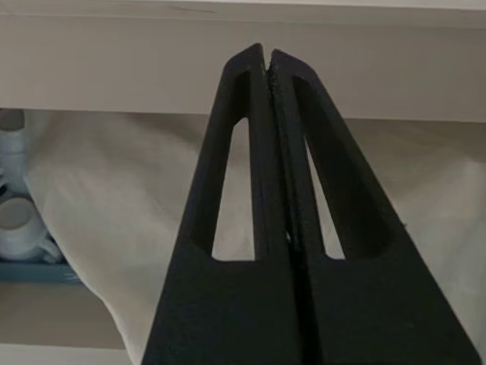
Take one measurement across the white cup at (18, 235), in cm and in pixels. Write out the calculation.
Physical span ≈ 7.8 cm
Edge pixels: (0, 204), (32, 260)
Apparent span = √((32 - 0)² + (260 - 204)²) = 64 px
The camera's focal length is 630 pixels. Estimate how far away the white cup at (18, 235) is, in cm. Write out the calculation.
Distance from the camera = focal length × physical span / apparent span = 630 × 7.8 / 64 = 76.8 cm
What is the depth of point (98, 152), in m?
0.711
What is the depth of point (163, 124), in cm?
71.9
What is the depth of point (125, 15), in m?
0.396
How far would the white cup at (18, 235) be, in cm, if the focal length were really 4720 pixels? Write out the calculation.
Distance from the camera = focal length × physical span / apparent span = 4720 × 7.8 / 64 = 575.2 cm
